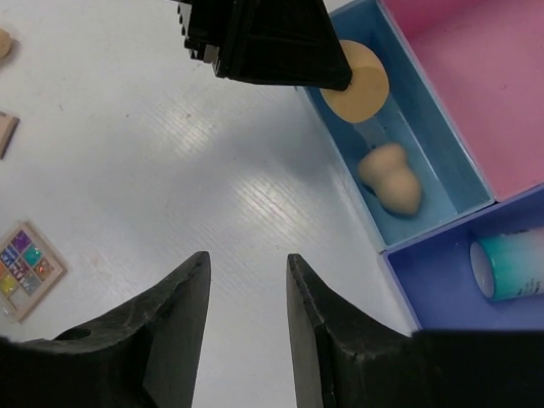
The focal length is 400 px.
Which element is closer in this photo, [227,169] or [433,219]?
[433,219]

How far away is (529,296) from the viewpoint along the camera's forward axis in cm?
30.0

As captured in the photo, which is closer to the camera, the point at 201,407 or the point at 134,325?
the point at 134,325

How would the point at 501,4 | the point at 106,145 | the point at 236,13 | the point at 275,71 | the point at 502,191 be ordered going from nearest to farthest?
1. the point at 236,13
2. the point at 275,71
3. the point at 502,191
4. the point at 501,4
5. the point at 106,145

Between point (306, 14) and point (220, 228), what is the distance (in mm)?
197

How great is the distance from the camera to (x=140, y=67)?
394 millimetres

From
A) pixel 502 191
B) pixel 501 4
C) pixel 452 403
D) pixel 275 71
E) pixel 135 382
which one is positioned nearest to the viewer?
pixel 452 403

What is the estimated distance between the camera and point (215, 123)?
0.371 meters

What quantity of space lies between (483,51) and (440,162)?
0.348 feet

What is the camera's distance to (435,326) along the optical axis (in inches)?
12.10

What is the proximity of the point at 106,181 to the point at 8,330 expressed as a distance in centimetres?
17.2

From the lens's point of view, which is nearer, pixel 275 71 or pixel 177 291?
pixel 177 291

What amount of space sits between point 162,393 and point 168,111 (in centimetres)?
33.2

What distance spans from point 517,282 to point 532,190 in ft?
0.203

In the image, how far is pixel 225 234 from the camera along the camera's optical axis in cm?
35.2

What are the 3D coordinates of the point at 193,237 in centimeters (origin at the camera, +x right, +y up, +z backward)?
(-7.1, -3.0, -35.7)

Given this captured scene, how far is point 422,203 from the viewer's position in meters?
0.323

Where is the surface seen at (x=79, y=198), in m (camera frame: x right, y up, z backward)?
(-0.187, 0.005, -0.384)

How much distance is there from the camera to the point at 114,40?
1.328ft

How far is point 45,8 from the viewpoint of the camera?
427mm

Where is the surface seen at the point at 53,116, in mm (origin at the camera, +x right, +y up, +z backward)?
(-223, 89, -404)

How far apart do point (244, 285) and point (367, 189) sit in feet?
0.427

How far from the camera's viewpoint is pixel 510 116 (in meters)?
0.321
